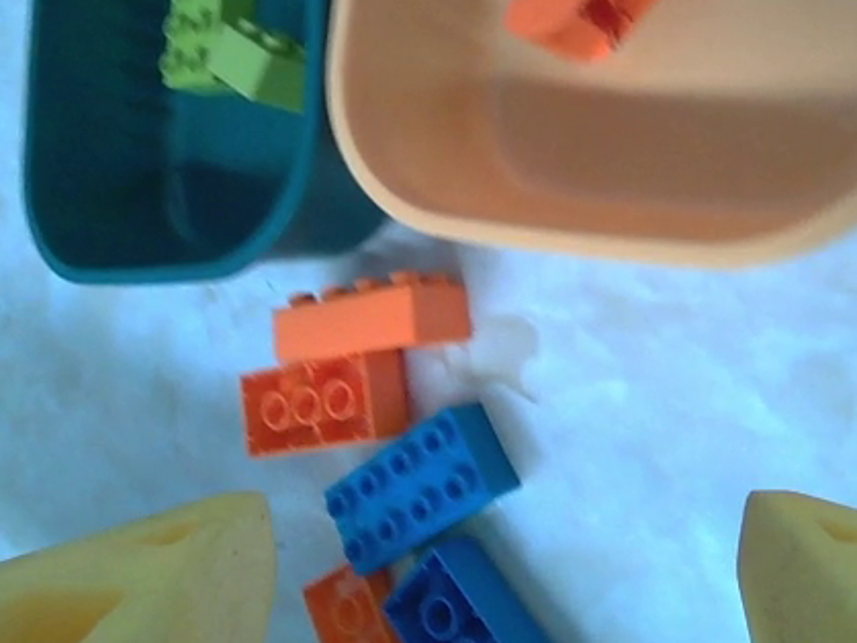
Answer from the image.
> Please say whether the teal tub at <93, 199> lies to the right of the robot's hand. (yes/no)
No
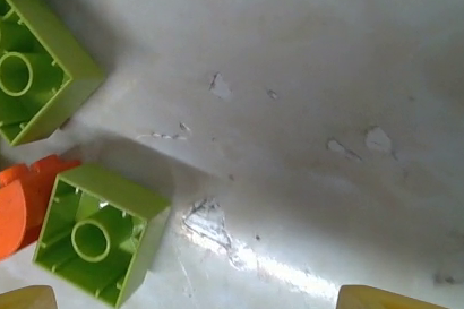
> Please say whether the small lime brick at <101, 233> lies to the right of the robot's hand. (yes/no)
No
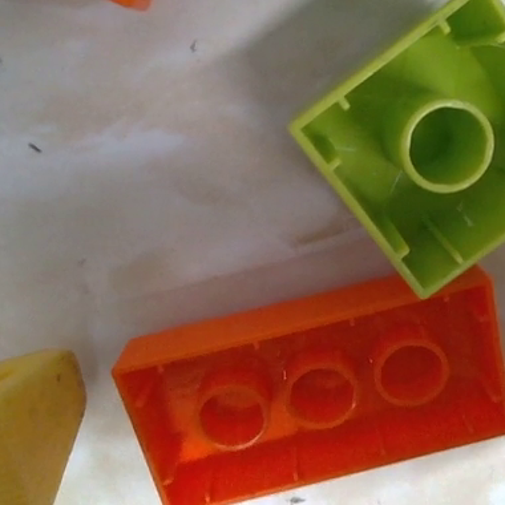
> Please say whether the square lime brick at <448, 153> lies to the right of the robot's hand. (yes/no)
Yes
